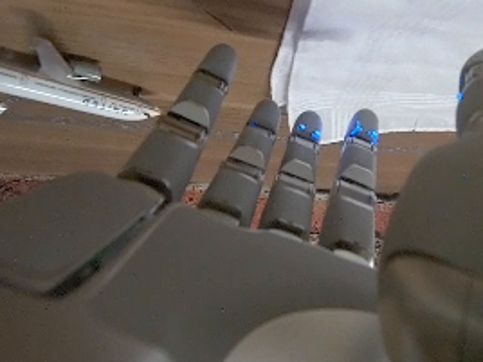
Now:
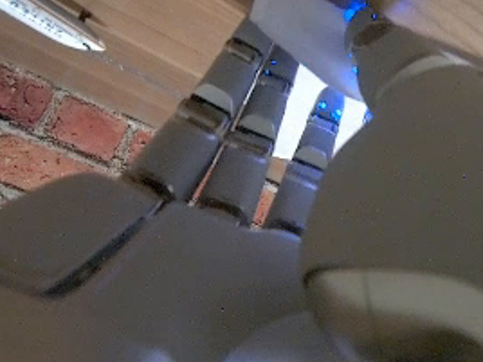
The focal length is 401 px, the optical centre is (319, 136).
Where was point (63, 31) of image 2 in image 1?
[127, 109]
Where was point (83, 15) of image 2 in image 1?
[136, 91]
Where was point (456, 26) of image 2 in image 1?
out of view
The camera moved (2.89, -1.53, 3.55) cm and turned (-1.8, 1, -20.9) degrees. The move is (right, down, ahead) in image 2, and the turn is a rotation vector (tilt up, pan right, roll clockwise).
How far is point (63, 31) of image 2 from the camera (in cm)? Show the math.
Match in image 1: (127, 109)
Lens distortion: small, but non-square pixels can throw off triangulation
Estimated depth: about 23.0 cm
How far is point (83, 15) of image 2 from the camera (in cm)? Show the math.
Match in image 1: (136, 91)
Lens distortion: small, but non-square pixels can throw off triangulation
Estimated depth: about 24.5 cm
